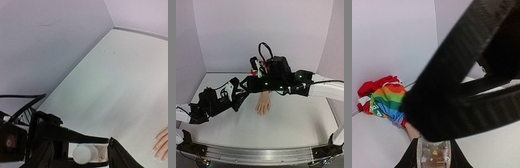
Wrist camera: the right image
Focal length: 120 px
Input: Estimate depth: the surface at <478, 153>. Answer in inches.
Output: 12.2 in
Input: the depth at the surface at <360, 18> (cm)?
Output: 42.8 cm
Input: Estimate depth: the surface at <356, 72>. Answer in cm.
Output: 49.9 cm
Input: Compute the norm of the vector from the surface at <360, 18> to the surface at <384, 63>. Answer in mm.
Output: 278 mm
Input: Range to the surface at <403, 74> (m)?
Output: 0.729 m
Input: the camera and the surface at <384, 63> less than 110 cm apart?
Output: yes
